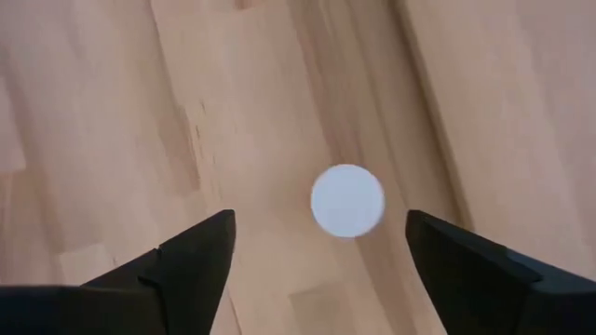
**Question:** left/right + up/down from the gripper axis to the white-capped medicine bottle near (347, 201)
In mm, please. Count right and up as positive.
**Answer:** 21, -26

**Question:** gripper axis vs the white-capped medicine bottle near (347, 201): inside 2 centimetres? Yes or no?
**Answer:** no

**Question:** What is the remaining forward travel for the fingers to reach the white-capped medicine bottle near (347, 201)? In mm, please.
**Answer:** 68

